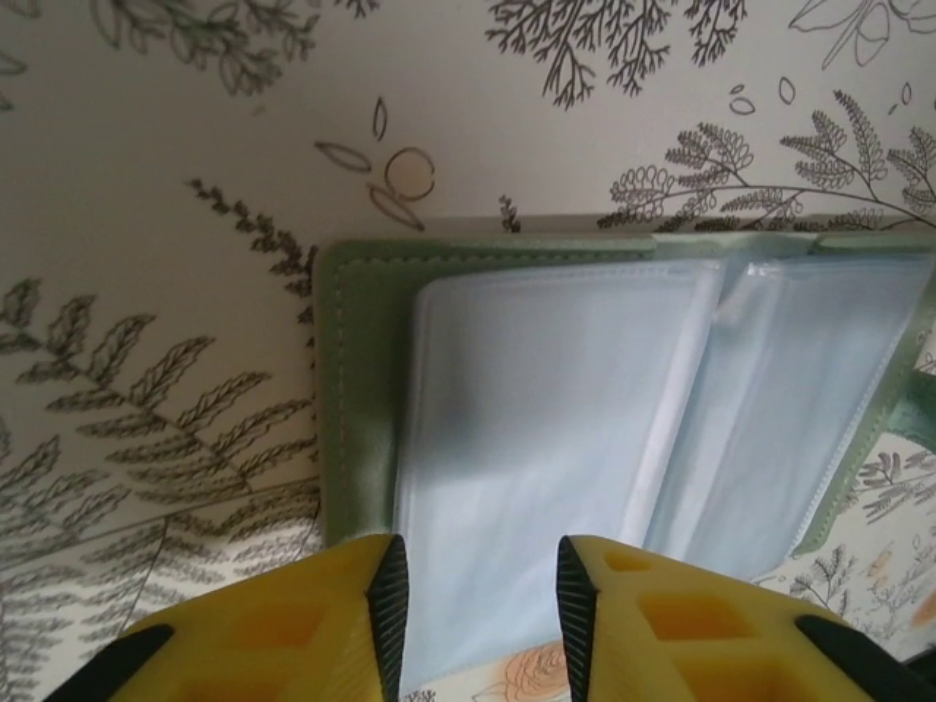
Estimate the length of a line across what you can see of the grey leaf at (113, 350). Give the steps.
Actual size ≈ 1.1 cm
Edge pixels: (94, 379), (137, 316)
Apparent size = √((137 − 94)² + (379 − 316)²) = 76 px
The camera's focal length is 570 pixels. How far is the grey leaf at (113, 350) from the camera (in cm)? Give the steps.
Depth = focal length × actual size / apparent size = 570 × 1.1 / 76 = 8.2 cm
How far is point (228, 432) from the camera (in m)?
0.087
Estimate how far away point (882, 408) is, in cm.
16.1
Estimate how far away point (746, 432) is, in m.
0.134
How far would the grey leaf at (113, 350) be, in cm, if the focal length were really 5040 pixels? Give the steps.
Depth = focal length × actual size / apparent size = 5040 × 1.1 / 76 = 72.9 cm
